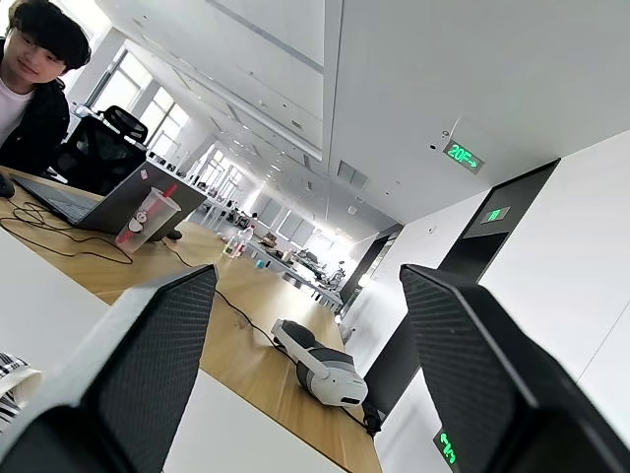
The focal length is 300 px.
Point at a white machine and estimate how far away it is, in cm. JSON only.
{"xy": [327, 373], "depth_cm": 62.9}
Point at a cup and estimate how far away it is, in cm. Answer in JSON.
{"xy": [156, 211], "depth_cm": 78.1}
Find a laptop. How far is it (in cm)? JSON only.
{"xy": [105, 216], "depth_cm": 75.0}
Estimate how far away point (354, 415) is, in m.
0.693
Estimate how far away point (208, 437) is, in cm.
37.8
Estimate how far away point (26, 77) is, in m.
0.820
